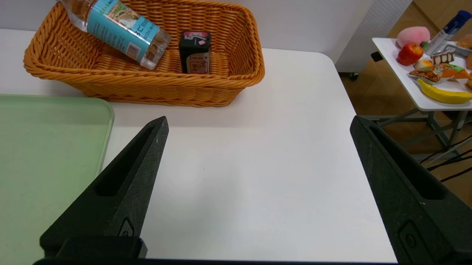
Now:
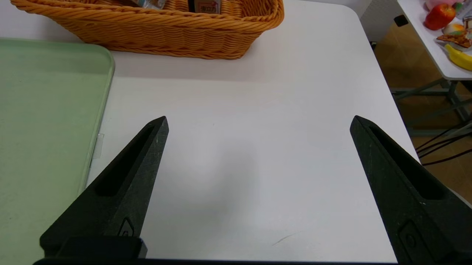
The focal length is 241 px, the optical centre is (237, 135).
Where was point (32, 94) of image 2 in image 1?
[38, 146]
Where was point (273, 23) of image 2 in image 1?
[255, 80]
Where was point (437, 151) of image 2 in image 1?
hidden
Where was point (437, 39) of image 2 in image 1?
[410, 74]
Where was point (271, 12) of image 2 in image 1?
[253, 70]
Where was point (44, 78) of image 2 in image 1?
[49, 130]
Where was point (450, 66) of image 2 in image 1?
[423, 98]
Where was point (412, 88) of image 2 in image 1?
[394, 115]
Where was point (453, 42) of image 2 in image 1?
[423, 77]
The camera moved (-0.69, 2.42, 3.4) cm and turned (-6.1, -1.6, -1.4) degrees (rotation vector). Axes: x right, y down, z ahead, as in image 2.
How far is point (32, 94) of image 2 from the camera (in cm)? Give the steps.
Match in image 1: (38, 146)
Lens distortion: small
With the camera's turn undone = (38, 146) rotated by (6.1, 1.6, 1.4) degrees = (49, 116)
Disparity in y = 116 - 94 = 22 px
Pixels from centre = 116 - 135 = -19 px
Depth = (focal length * move down - pixels from centre * move ahead) / disparity = (241 * 2.42 - (-19) * 3.4) / 22 = (583.22 - (-64.6)) / 22 = 647.82 / 22 = 29.4 cm
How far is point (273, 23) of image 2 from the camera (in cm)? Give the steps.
Match in image 1: (255, 80)
Lens distortion: small
With the camera's turn undone = (255, 80) rotated by (6.1, 1.6, 1.4) degrees = (264, 53)
Disparity in y = 53 - 23 = 30 px
Pixels from centre = 53 - 135 = -82 px
Depth = (focal length * move down - pixels from centre * move ahead) / disparity = (241 * 2.42 - (-82) * 3.4) / 30 = (583.22 - (-278.8)) / 30 = 862.02 / 30 = 28.7 cm
